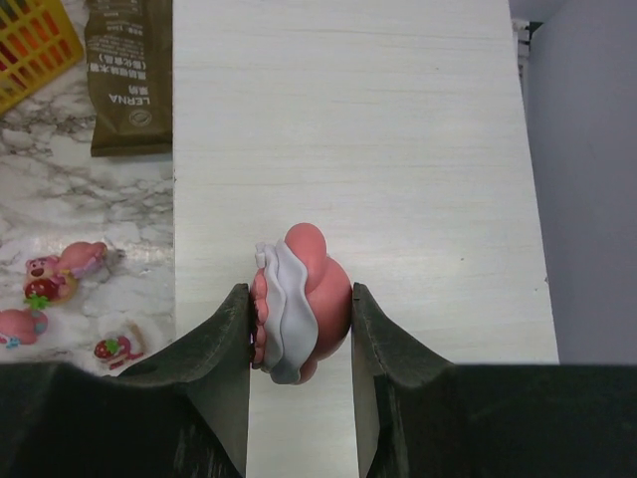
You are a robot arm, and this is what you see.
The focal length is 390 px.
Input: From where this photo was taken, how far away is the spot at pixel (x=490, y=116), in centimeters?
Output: 22.5
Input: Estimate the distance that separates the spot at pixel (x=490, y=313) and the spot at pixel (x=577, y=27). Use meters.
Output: 0.620
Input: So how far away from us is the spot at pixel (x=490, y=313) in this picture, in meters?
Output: 0.208
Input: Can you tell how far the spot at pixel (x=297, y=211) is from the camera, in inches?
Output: 7.9
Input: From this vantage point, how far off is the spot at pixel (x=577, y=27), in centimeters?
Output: 59.9
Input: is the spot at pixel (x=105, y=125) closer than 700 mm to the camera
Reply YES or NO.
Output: YES
